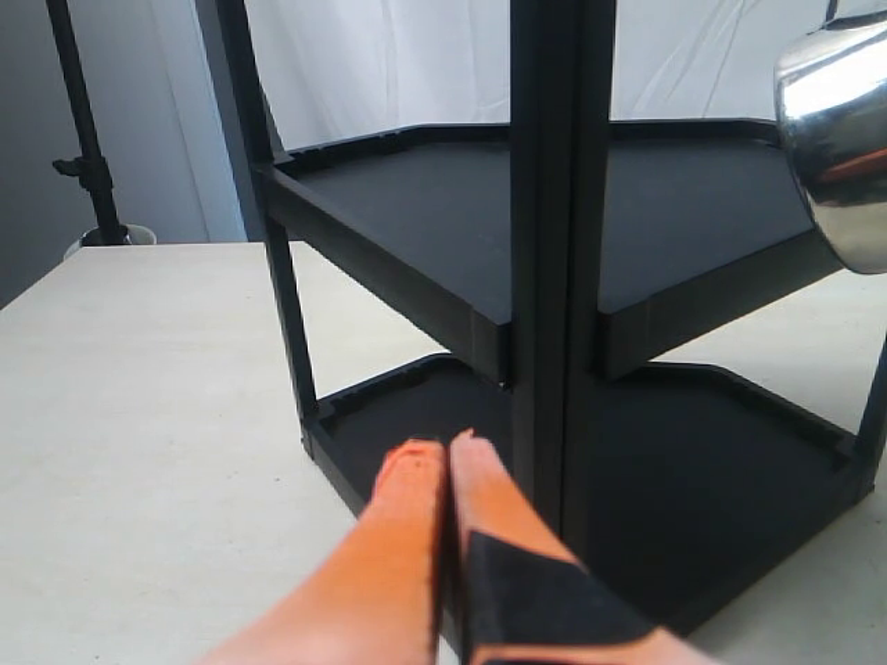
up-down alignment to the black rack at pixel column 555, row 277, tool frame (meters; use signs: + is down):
-0.012
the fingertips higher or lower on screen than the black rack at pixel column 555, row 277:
lower
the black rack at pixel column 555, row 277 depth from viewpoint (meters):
0.187
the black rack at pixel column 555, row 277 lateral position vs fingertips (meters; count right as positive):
0.030
